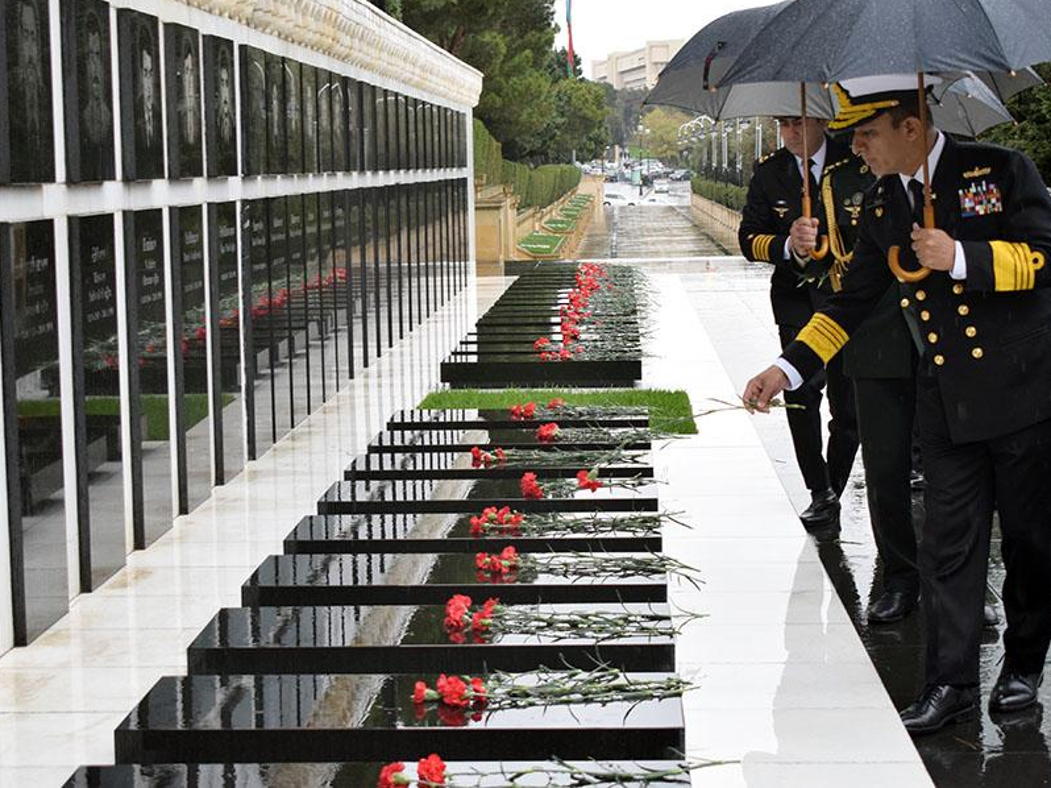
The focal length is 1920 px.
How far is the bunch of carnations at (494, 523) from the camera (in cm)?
742.6
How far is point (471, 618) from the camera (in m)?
5.67
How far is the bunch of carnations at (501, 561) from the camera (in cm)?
657.2
